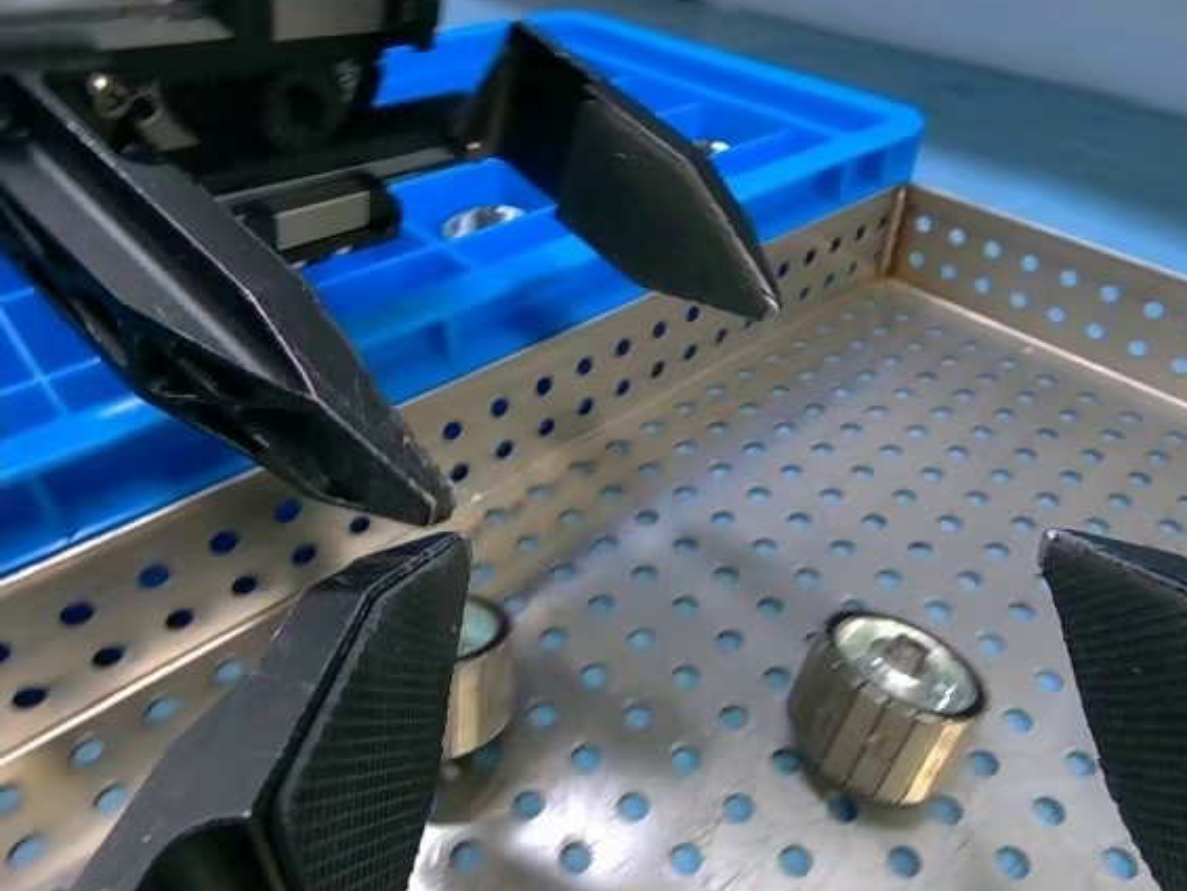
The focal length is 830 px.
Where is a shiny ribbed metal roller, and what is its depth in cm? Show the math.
Location: (885, 698)
Edges: (805, 660), (953, 752)
Span in the image = √((953 - 805)² + (752 - 660)²) = 174 px
Physical span ≈ 3.2 cm
Depth = focal length × physical span / span in the image = 830 × 3.2 / 174 = 15.3 cm
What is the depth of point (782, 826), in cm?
16.4
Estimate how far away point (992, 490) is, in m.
0.239
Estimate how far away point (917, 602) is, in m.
0.208
